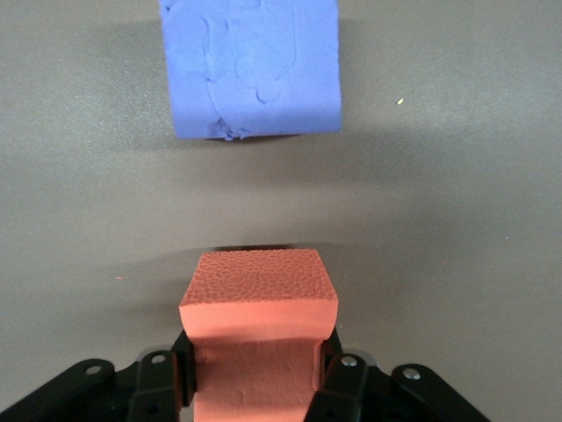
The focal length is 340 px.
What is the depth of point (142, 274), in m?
0.192
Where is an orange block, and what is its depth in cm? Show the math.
Location: (258, 309)
Edge pixels: (188, 335), (328, 335)
Span in the image = 328 - 188 = 140 px
True span ≈ 5.3 cm
Depth = focal length * true span / span in the image = 340 * 5.3 / 140 = 12.9 cm
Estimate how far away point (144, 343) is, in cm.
20.1
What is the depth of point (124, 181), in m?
0.179
